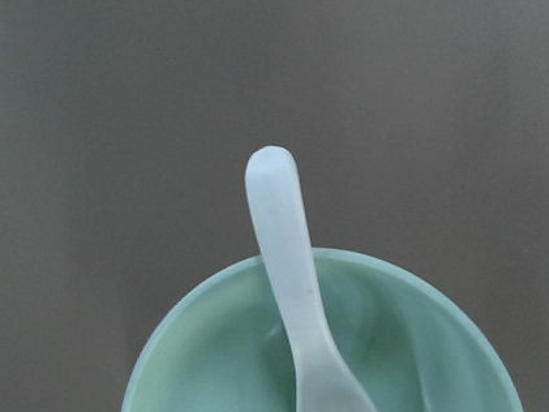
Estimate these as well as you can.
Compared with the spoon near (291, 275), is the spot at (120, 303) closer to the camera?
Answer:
Nope.
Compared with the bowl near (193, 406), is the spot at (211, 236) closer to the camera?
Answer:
Nope.
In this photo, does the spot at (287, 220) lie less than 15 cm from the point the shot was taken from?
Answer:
Nope.
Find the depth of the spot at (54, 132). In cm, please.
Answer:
29.1 cm.
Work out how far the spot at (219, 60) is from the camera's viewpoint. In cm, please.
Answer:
27.5 cm.
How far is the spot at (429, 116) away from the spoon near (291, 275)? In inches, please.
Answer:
3.6 in.
